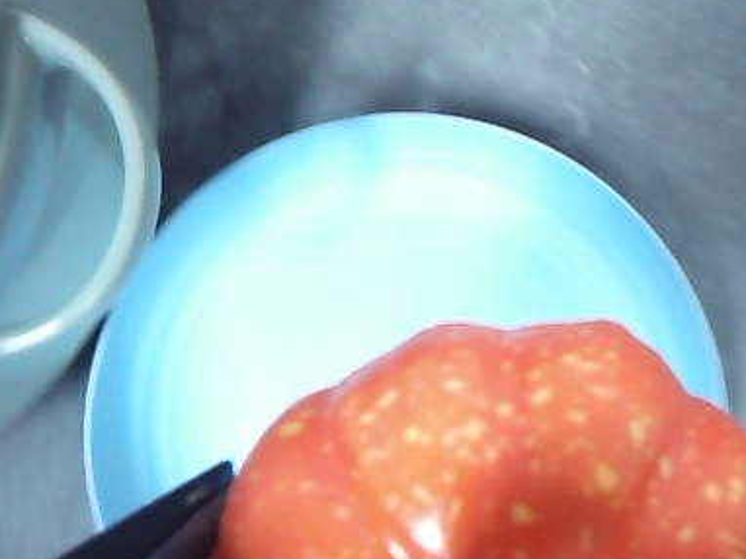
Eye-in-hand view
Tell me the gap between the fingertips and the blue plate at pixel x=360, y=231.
About 18.1 cm.
